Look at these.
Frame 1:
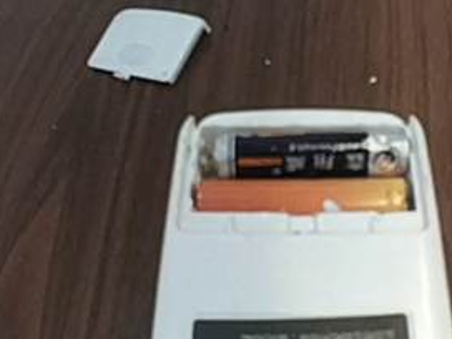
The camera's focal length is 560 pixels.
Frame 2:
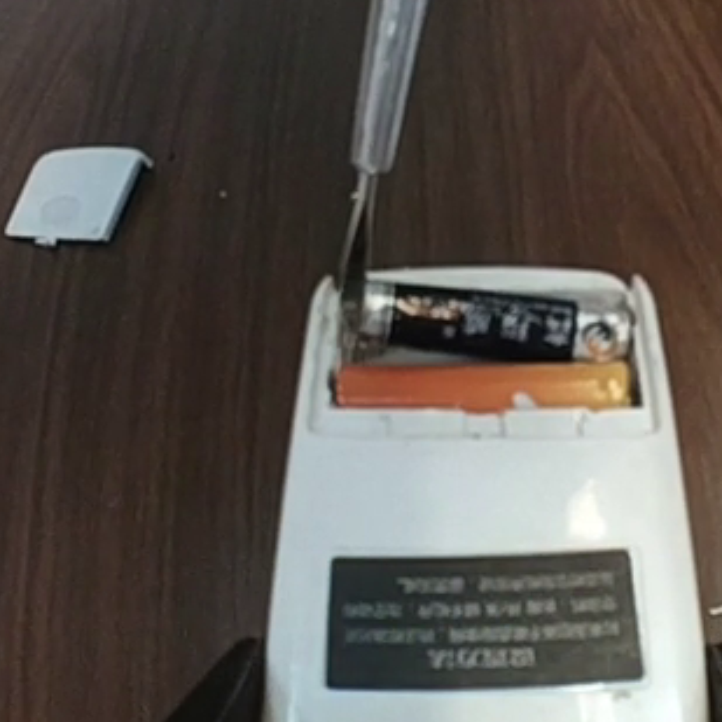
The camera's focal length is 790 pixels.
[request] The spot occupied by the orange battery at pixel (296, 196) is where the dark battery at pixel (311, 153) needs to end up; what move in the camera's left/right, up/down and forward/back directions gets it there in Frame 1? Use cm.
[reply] 0.3 to the left, 0.8 down and 0.8 back
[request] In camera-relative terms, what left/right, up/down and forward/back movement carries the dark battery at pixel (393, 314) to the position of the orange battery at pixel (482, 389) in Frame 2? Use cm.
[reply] 1.3 to the right, 1.0 down and 0.8 back
